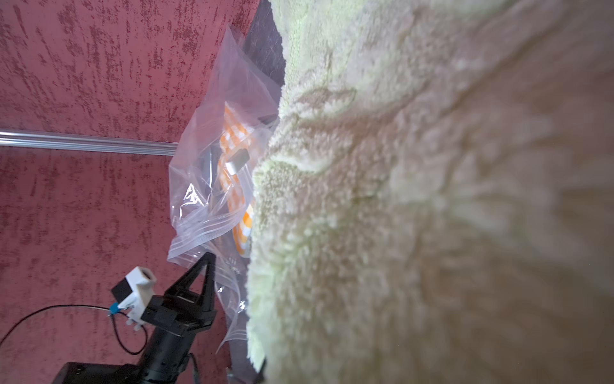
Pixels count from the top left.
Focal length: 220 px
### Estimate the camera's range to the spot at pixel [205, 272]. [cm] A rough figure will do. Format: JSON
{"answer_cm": 37}

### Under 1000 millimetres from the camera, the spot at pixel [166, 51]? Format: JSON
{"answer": true}

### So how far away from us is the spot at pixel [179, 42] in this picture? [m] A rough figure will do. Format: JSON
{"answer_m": 0.52}

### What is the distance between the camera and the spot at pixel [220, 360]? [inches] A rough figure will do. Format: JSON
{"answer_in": 26}

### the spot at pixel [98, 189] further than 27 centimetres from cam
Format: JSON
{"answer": true}

